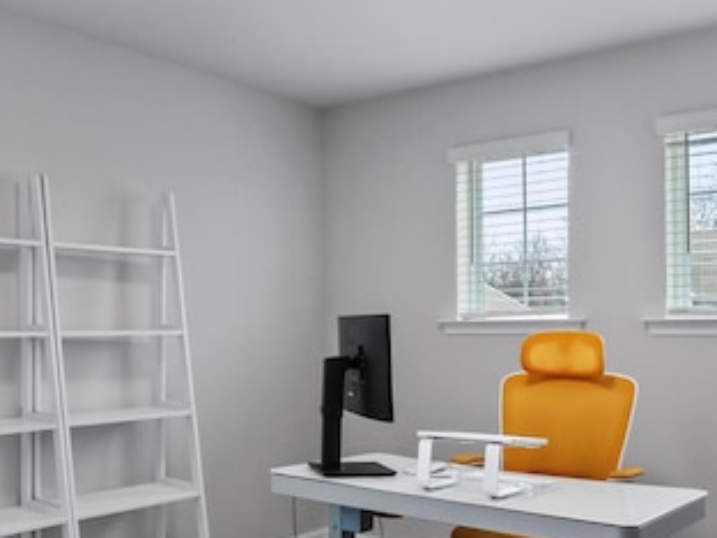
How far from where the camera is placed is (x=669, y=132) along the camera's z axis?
3818 millimetres

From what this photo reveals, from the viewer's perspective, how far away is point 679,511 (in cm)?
238

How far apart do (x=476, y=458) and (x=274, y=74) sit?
216 cm

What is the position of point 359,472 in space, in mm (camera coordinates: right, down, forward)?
(0, 672, 2845)

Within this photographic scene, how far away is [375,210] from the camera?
4.74 m

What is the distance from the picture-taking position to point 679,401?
12.3 ft

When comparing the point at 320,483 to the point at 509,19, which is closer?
the point at 320,483

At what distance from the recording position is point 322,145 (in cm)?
495

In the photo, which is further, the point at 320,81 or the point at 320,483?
the point at 320,81

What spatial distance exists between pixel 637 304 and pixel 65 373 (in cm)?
247

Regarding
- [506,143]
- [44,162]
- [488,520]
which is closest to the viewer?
[488,520]

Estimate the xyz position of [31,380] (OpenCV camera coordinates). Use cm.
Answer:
(-128, 44, 331)

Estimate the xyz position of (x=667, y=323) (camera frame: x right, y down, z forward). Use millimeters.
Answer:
(1313, 234, 3783)

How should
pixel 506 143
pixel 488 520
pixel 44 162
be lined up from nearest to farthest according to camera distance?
pixel 488 520
pixel 44 162
pixel 506 143

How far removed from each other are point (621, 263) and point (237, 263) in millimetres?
1834

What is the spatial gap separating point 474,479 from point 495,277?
1747 mm

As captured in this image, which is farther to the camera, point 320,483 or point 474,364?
point 474,364

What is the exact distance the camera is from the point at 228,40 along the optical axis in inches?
148

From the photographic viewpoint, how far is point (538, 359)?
328 centimetres

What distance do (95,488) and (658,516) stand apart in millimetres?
2309

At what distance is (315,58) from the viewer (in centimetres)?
405

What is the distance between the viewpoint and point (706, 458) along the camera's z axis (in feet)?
12.1

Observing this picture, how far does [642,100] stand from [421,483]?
2147 millimetres
